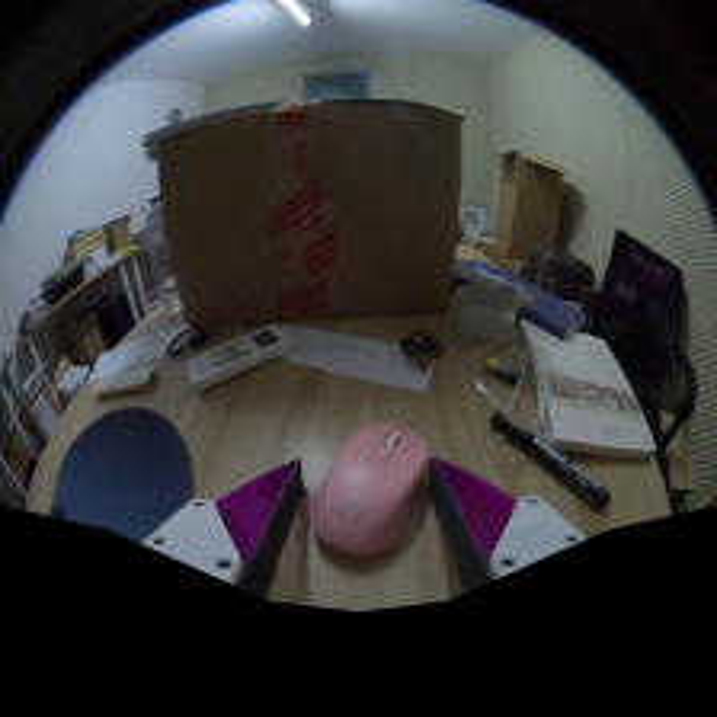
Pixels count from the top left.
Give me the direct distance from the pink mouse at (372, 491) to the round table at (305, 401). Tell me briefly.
It comes to 144 mm.
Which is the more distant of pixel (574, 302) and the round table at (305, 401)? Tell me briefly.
Pixel (574, 302) is the farther one.
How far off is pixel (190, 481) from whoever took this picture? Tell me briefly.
About 181 mm.
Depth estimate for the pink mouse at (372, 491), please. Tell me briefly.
I'd estimate 138 mm.
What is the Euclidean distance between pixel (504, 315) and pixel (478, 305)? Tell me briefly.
About 37 mm, straight-line.
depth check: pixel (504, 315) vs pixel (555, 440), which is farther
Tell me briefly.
My answer is pixel (504, 315).
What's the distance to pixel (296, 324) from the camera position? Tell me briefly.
Looks like 393 mm.
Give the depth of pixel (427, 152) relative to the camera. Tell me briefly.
The camera is 271 mm from pixel (427, 152).
